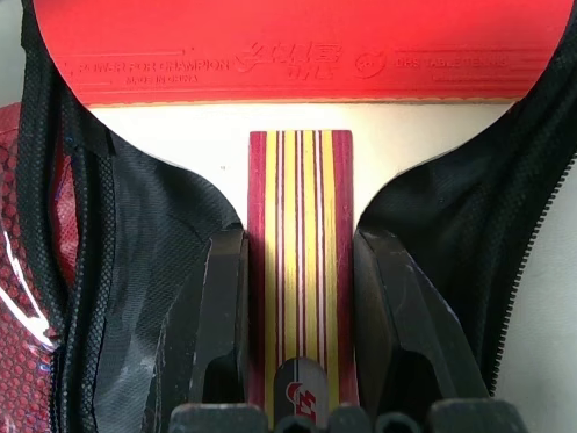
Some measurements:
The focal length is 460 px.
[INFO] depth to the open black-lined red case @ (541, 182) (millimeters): 121
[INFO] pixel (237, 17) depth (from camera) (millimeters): 109
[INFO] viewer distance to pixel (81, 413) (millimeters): 130
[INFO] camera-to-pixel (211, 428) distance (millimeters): 60
